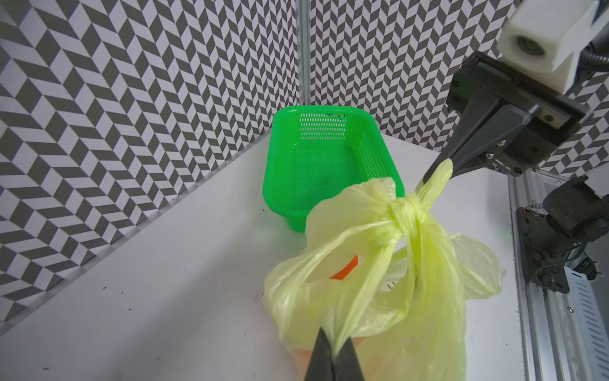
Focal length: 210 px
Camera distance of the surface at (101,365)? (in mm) around 296 millimeters
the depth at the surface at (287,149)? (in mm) around 588 millimeters
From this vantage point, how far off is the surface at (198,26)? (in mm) around 414 millimeters
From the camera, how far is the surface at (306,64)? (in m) around 0.723 meters
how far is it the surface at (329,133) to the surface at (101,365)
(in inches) around 24.1 inches
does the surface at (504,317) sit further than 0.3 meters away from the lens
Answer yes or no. yes
